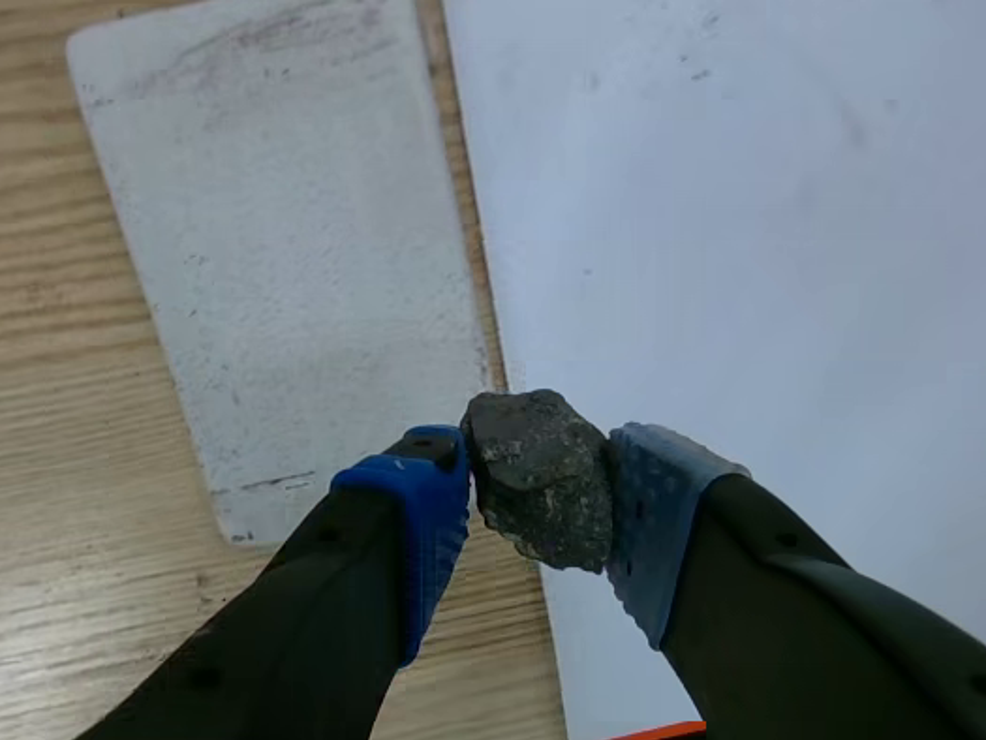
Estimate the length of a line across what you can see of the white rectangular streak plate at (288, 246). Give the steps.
True size ~ 5.9 cm
Opposite edges: (146, 297), (455, 202)
Size in pixels = sqrt((455 - 146)**2 + (297 - 202)**2) = 323 px
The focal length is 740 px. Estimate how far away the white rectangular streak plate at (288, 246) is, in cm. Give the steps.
Depth = focal length * true size / size in pixels = 740 * 5.9 / 323 = 13.5 cm
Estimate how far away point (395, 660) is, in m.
0.12
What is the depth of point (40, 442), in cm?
15.4
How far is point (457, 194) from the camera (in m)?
0.14
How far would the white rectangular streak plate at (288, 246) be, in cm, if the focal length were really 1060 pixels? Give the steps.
Depth = focal length * true size / size in pixels = 1060 * 5.9 / 323 = 19.4 cm
